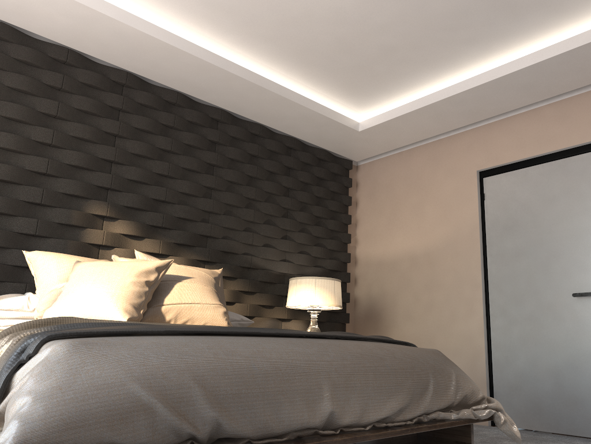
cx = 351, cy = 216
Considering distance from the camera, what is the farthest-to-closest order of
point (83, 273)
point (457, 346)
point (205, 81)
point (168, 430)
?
point (457, 346) > point (205, 81) > point (83, 273) > point (168, 430)

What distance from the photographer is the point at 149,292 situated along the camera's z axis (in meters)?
2.50

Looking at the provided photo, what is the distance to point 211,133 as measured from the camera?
418cm

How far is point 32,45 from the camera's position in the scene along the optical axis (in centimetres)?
332

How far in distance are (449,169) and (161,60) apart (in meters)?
2.58

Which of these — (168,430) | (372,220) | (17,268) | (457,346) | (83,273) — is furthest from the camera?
(372,220)

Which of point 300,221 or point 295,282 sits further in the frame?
point 300,221

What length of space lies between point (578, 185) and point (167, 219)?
3.10 m

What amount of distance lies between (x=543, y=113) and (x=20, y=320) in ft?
12.6

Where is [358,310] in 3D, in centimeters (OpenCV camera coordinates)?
(7, 94, 514)

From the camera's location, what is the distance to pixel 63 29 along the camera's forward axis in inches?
128

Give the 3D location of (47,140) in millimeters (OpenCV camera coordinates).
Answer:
(-1953, -488, 3259)

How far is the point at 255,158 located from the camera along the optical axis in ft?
14.8

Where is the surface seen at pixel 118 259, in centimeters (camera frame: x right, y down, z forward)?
(-129, 24, 281)

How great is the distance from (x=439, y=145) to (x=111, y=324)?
12.0ft

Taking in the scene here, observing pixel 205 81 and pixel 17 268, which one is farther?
pixel 205 81

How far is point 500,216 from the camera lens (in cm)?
427

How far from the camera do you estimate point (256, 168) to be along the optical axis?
445cm

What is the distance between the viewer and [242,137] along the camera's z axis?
4.39m

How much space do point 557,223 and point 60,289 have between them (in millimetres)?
3357

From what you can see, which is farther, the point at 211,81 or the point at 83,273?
the point at 211,81

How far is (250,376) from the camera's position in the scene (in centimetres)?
157

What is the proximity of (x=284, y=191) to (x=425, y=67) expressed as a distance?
5.50ft
